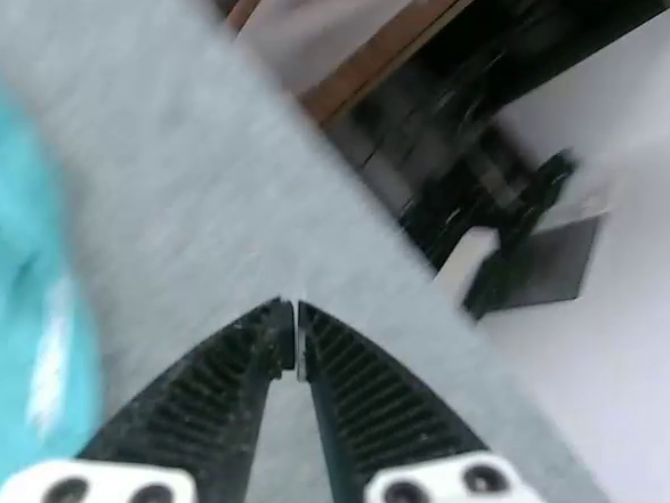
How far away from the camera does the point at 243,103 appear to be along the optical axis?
33.5 centimetres

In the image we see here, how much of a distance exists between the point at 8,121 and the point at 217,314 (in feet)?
0.48

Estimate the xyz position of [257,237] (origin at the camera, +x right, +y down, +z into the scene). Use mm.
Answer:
(-47, -8, 315)

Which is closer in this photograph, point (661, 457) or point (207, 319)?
point (207, 319)

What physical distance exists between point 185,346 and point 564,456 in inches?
11.72

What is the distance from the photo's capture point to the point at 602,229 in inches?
41.56

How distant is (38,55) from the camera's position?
276mm

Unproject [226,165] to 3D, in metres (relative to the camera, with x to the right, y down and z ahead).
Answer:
(-0.067, -0.053, 0.317)

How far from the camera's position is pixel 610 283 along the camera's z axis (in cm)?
93.5

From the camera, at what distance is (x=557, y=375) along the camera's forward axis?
85.0 centimetres

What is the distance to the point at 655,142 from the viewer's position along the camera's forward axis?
1.17m

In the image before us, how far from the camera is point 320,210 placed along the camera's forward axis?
13.51 inches

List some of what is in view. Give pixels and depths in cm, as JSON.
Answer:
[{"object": "teal shirt", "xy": [17, 311], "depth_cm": 24.1}]

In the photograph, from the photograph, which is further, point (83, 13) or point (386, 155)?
point (386, 155)

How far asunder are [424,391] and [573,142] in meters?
1.39

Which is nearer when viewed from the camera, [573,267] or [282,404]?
[282,404]

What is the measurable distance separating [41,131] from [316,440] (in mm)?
224

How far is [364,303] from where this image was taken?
342 mm
